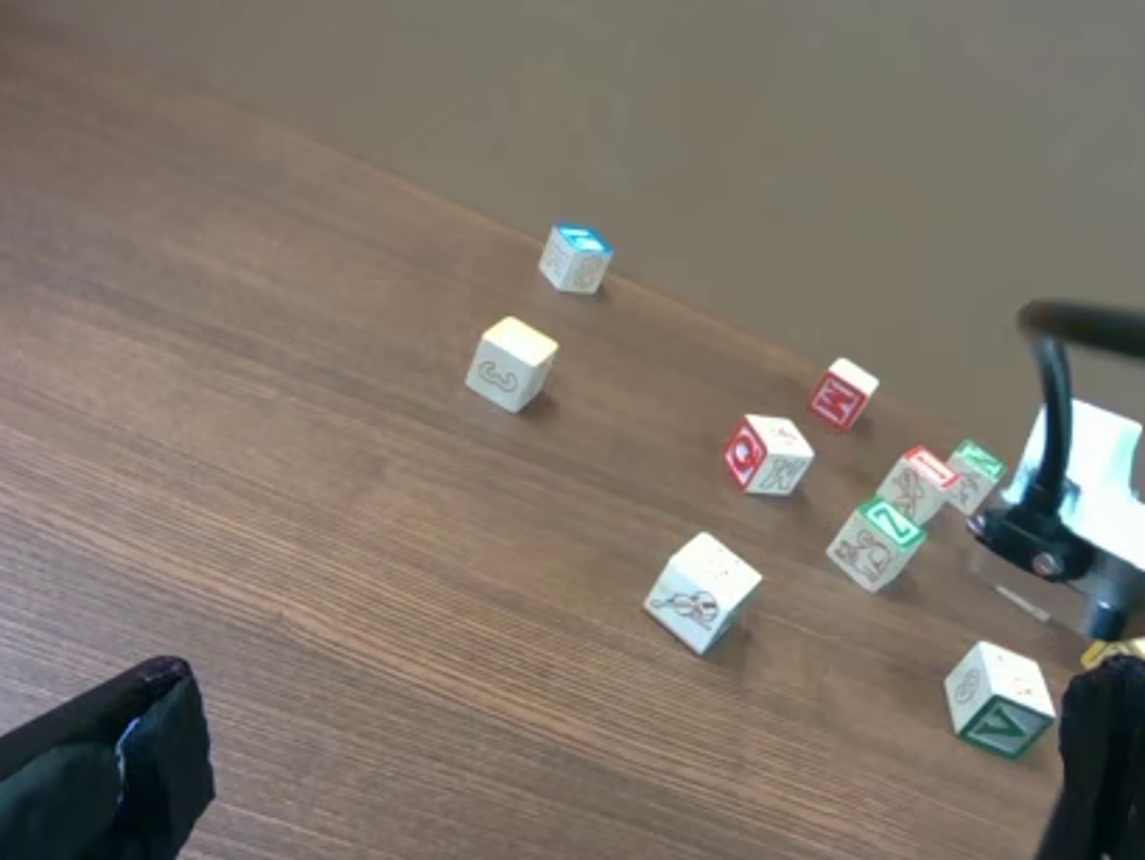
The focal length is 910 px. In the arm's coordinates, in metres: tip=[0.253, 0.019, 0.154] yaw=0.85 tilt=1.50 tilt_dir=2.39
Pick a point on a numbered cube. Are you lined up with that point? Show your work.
Numbered cube: at (709, 581)
Spot straight below the gripper: below the image
Offset right in the image: about 0.086 m
Offset up in the image: about 0.196 m
Image right, in the arm's axes = (cos(yaw), sin(yaw)) = (cos(0.85), sin(0.85)) = (0.660, 0.751)
Image up, in the arm's axes = (-sin(yaw), cos(yaw)) = (-0.751, 0.660)
Move = offset right * image right + offset up * image up = 0.086 * (0.660, 0.751) + 0.196 * (-0.751, 0.660) = (-0.090, 0.194) m
Goal = tip + move = (0.253, 0.019) + (-0.090, 0.194) = (0.163, 0.213) m
Length of the move = sqrt((-0.090)^2 + 0.194^2) = 0.214 m
Lined up (within 0.02 m)? 0.214 >= 0.02, so no
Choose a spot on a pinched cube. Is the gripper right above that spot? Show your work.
Pinched cube: at (877, 544)
Spot straight below the gripper: below the image
Offset right in the image: about 0.182 m
Offset up in the image: about 0.268 m
Image right, in the arm's axes = (cos(yaw), sin(yaw)) = (cos(0.85), sin(0.85)) = (0.660, 0.751)
Image up, in the arm's axes = (-sin(yaw), cos(yaw)) = (-0.751, 0.660)
Move = offset right * image right + offset up * image up = 0.182 * (0.660, 0.751) + 0.268 * (-0.751, 0.660) = (-0.081, 0.314) m
Goal = tip + move = (0.253, 0.019) + (-0.081, 0.314) = (0.172, 0.333) m
Length of the move = sqrt((-0.081)^2 + 0.314^2) = 0.324 m
Lined up (within 0.02 m)? 0.324 >= 0.02, so no
